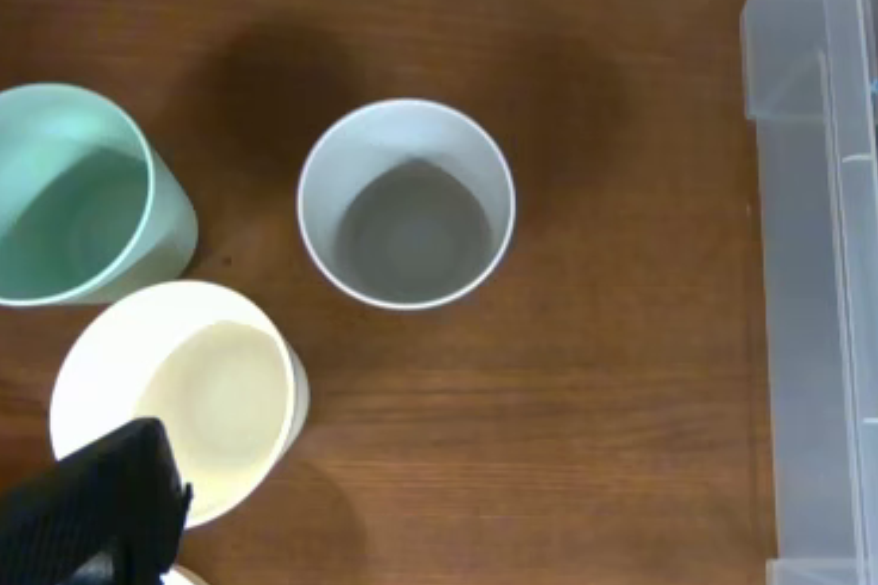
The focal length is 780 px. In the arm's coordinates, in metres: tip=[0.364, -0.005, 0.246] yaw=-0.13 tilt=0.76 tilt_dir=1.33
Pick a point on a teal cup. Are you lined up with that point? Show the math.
Teal cup: at (56, 216)
Going straight down, the gripper lands at: (489, 430)
Error right in the image: about -0.190 m
Error up in the image: about 0.085 m
Image right, in the arm's axes = (cos(yaw), sin(yaw)) = (cos(-0.13), sin(-0.13)) = (0.992, -0.130)
Image up, in the arm's axes = (-sin(yaw), cos(yaw)) = (0.130, 0.992)
Move = error right * image right + error up * image up = -0.190 * (0.992, -0.130) + 0.085 * (0.130, 0.992) = (-0.177, 0.109) m
New position = tip + move = (0.364, -0.005) + (-0.177, 0.109) = (0.187, 0.104) m
Length of the move = sqrt((-0.177)^2 + 0.109^2) = 0.208 m
Lined up (within 0.02 m)? 0.208 >= 0.02, so no
